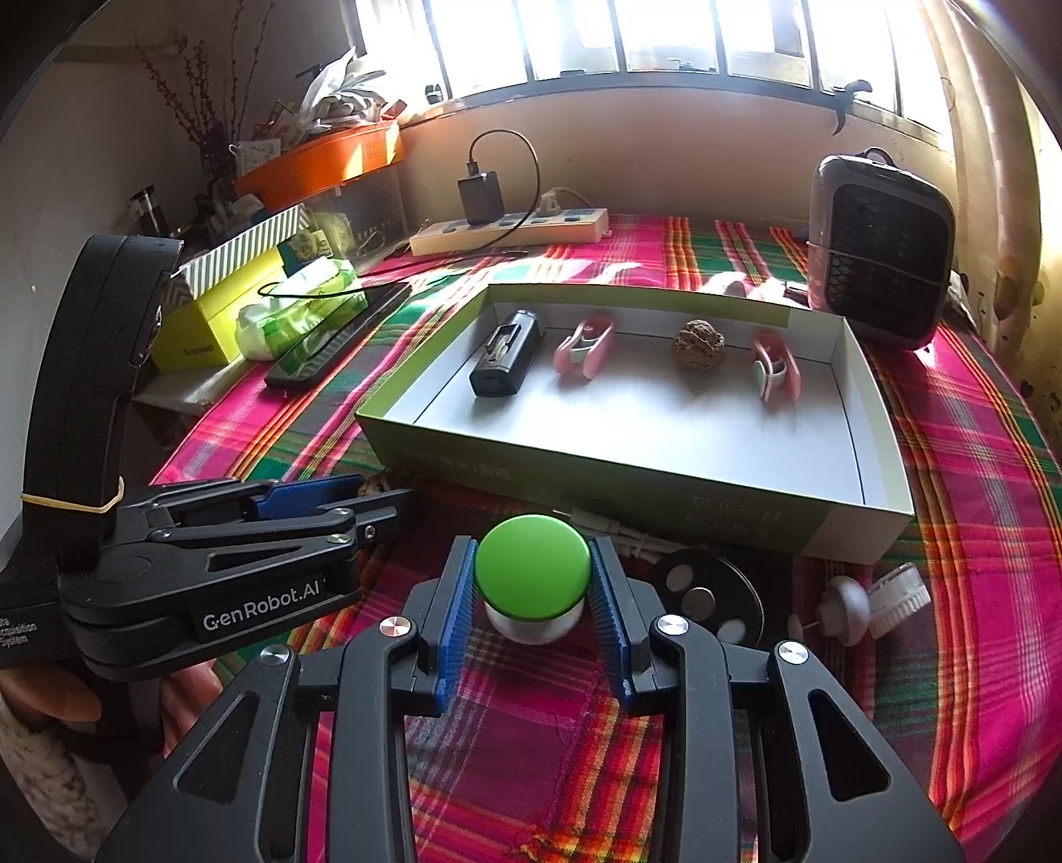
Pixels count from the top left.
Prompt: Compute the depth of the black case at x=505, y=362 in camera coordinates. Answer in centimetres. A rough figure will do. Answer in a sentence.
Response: The black case at x=505, y=362 has a depth from the camera of 22 centimetres.

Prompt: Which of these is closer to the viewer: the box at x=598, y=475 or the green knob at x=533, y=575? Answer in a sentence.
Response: Of the box at x=598, y=475 and the green knob at x=533, y=575, nearest the camera position is the green knob.

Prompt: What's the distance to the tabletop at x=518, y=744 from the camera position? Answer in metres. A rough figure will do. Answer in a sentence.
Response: The tabletop at x=518, y=744 appears at a camera distance of 0.11 metres.

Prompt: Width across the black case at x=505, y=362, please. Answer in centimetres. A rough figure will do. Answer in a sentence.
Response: The span of the black case at x=505, y=362 from edge to edge is 3 centimetres.

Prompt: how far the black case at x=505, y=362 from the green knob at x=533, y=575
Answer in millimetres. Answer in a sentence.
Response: The real-world distance between the black case at x=505, y=362 and the green knob at x=533, y=575 is approximately 136 millimetres.

